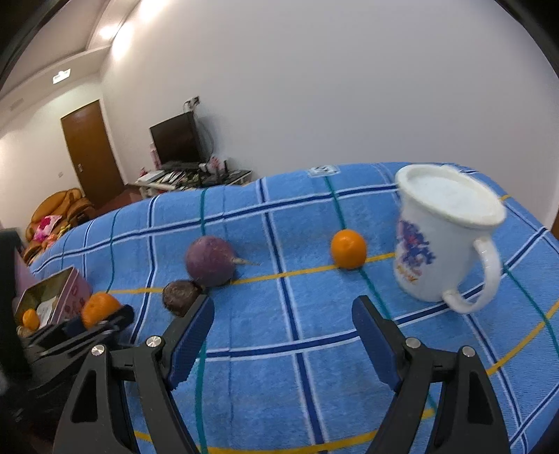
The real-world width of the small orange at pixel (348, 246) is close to 3.5 cm.
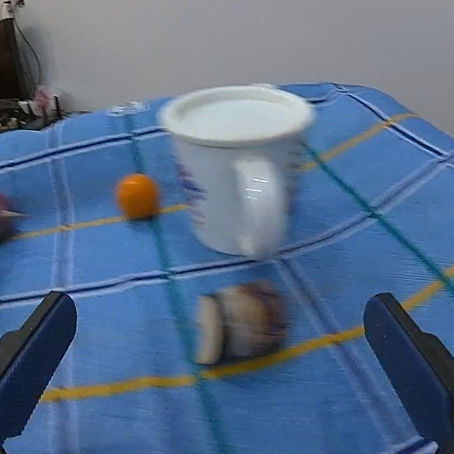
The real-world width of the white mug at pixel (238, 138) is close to 7.6 cm.
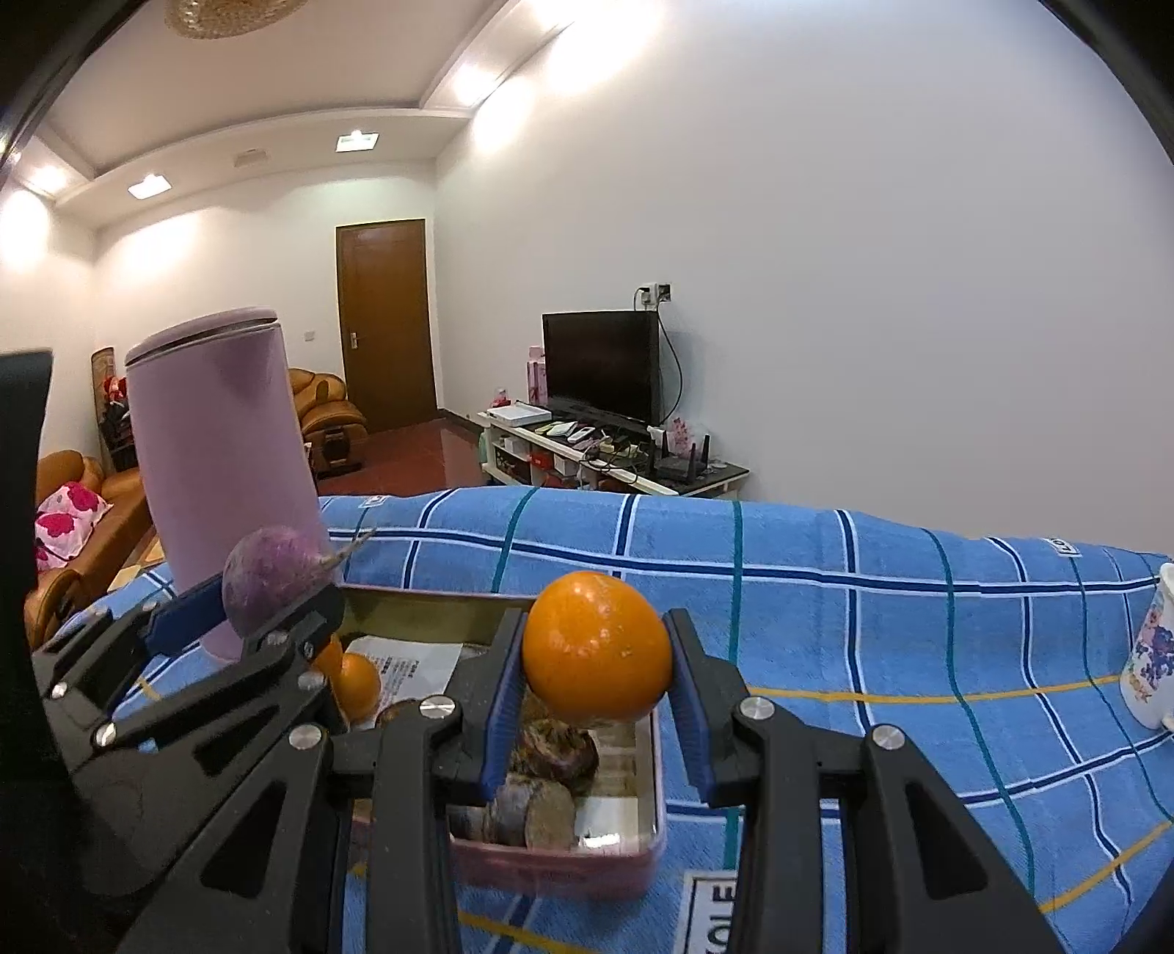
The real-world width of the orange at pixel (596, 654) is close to 3.5 cm.
